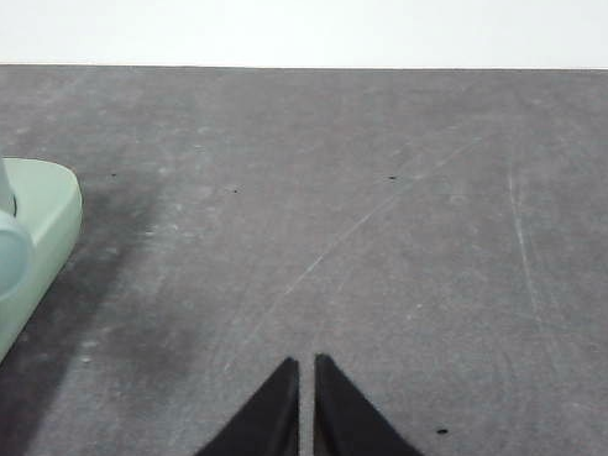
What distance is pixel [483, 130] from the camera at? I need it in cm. 53.1 centimeters
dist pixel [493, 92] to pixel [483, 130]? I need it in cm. 11.5 centimeters
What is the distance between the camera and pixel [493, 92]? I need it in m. 0.622 meters
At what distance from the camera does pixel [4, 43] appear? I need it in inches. 27.2 inches
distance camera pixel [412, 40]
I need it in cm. 67.1 centimeters
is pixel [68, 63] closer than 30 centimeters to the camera No
